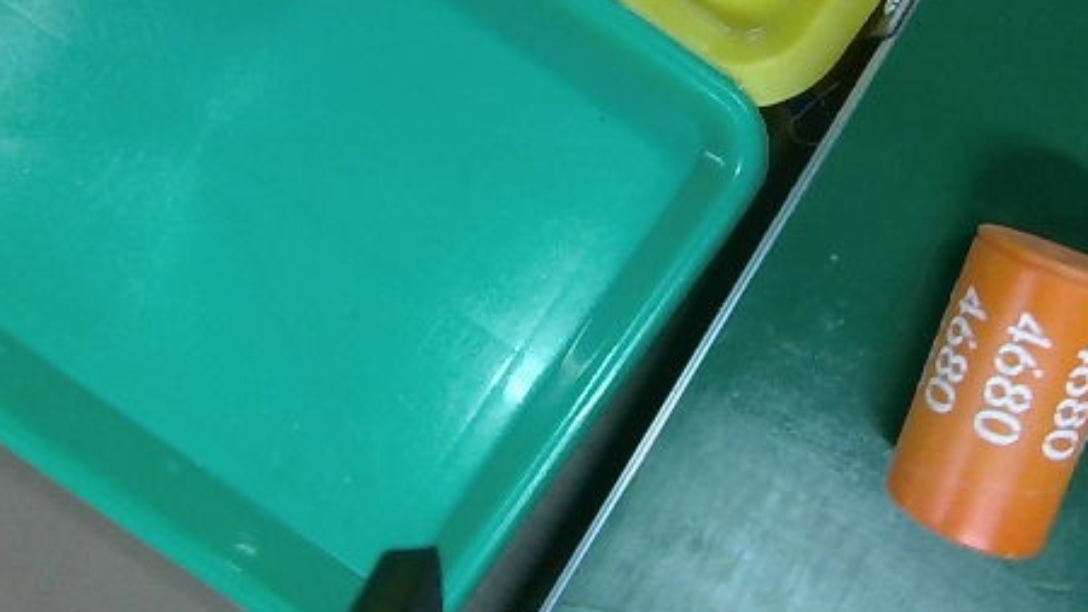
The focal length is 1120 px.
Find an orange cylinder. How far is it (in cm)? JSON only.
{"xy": [1040, 313], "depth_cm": 29.2}
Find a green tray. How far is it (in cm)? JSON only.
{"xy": [315, 197], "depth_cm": 39.9}
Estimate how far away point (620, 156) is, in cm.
39.1
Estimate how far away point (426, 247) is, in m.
0.399
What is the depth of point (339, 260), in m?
0.401
